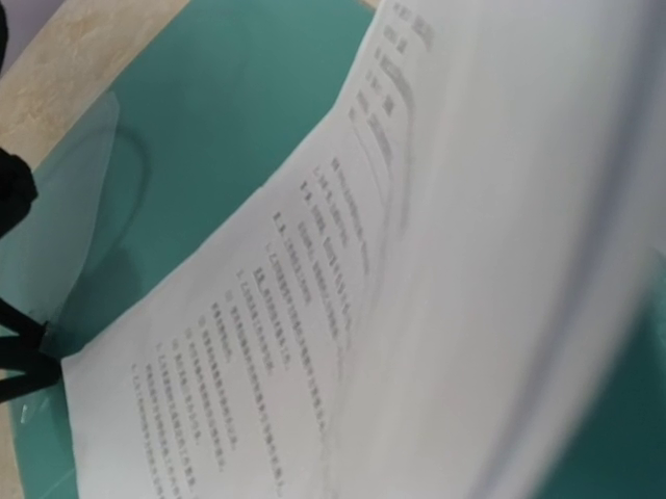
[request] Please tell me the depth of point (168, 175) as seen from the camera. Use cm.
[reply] The depth is 28.1 cm.
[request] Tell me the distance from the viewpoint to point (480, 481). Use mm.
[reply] Around 156 mm.
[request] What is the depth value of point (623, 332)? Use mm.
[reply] Depth: 154 mm.
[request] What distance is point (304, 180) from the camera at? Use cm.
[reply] It's roughly 23.3 cm from the lens.
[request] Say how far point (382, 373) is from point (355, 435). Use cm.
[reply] About 2.4 cm.
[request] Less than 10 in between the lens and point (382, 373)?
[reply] yes
